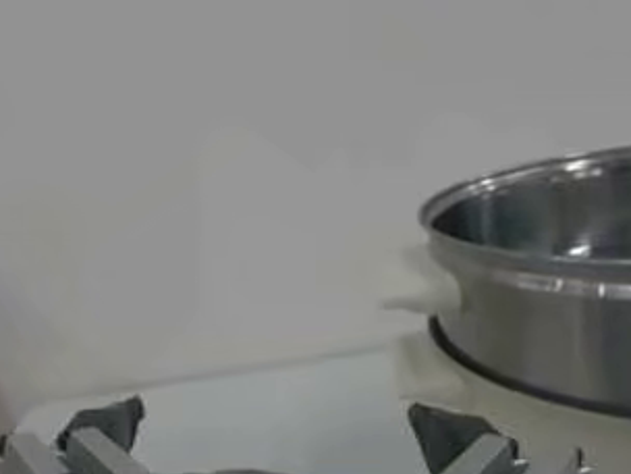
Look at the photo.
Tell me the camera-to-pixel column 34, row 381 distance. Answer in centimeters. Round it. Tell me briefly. 77 cm.
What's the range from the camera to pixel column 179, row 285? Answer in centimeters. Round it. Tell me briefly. 75 cm, roughly.
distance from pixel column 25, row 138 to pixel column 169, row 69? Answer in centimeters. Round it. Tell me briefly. About 17 cm.
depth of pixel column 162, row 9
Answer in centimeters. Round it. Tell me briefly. Roughly 67 cm.
